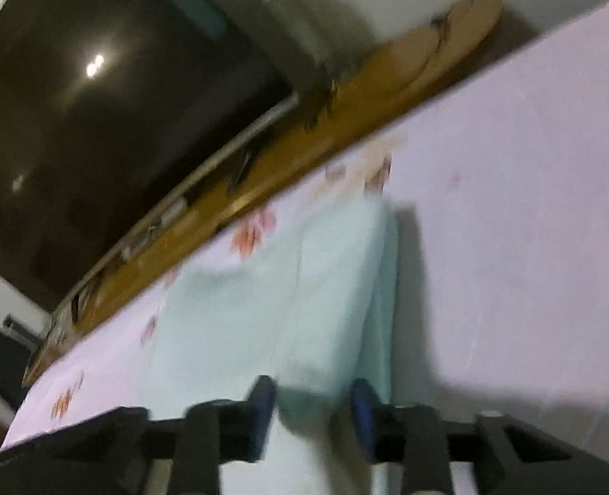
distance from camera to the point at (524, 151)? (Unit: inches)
9.2 in or so.

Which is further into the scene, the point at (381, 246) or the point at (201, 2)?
The point at (201, 2) is further away.

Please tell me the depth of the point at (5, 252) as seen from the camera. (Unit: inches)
About 42.0 in.

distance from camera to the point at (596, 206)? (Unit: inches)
Roughly 6.7 in.

